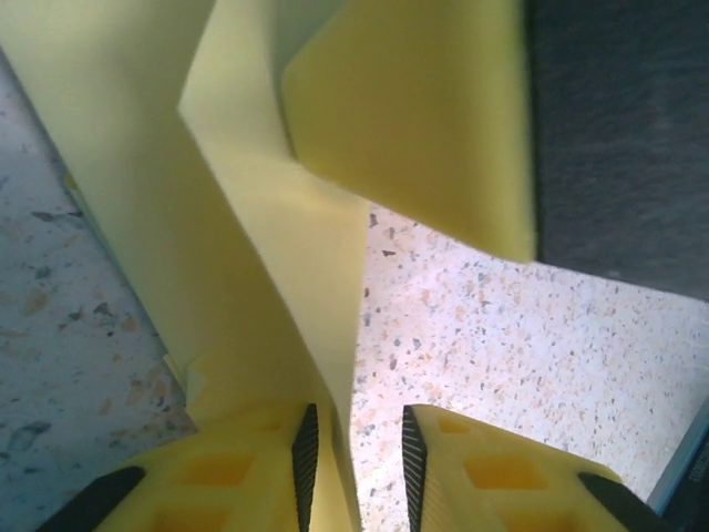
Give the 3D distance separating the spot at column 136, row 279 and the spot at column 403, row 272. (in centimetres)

7cm

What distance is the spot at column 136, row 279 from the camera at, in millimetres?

77mm

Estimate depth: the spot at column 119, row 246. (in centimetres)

7cm

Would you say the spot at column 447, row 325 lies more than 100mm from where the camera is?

yes

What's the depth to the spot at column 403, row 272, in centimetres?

12cm

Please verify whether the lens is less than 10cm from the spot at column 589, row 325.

no

